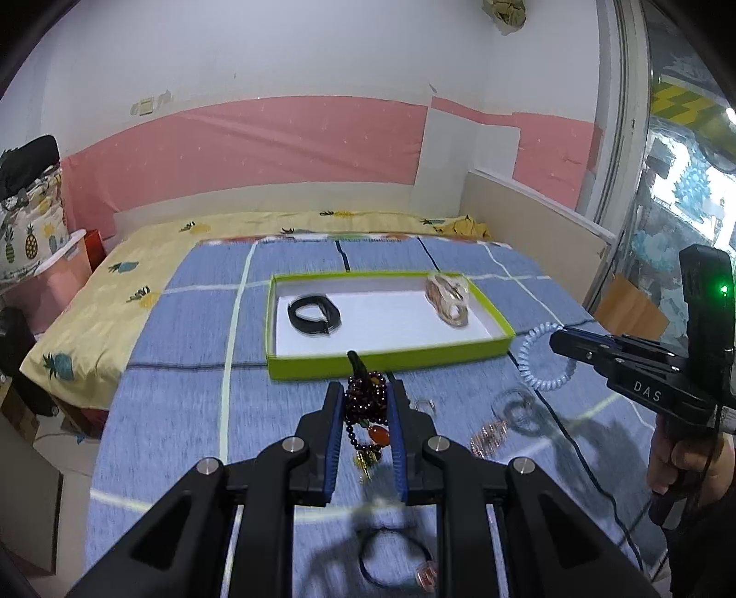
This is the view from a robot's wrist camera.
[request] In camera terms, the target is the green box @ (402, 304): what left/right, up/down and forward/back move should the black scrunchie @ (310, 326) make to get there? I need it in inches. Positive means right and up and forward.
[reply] (4.4, 1.1, 2.9)
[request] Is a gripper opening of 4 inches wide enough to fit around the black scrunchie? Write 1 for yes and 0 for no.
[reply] 1
